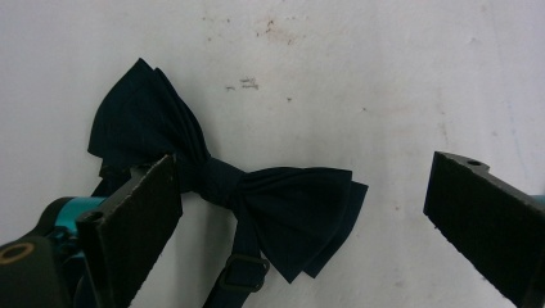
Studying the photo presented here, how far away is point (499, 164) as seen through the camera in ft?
0.459

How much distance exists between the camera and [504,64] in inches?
5.87

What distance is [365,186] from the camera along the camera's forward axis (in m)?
0.129

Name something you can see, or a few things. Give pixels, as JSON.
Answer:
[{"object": "bow tie", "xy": [219, 193]}]

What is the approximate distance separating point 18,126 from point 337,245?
154 millimetres

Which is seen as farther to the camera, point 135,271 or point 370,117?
point 370,117

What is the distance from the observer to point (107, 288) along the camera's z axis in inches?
2.36

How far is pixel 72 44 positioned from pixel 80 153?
55 mm

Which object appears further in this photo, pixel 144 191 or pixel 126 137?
pixel 126 137

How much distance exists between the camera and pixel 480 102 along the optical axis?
14.5 cm

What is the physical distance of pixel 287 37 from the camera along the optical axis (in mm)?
143

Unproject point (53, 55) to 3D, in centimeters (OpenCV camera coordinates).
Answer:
(-10.6, -4.8, 13.4)

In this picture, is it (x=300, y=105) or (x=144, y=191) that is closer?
(x=144, y=191)

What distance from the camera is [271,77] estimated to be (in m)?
0.139

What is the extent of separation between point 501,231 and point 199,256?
10.9 cm

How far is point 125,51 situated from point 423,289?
0.598 feet

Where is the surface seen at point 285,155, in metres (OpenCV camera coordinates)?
(0.007, 0.001, 0.134)

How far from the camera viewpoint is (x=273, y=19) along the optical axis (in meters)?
0.144
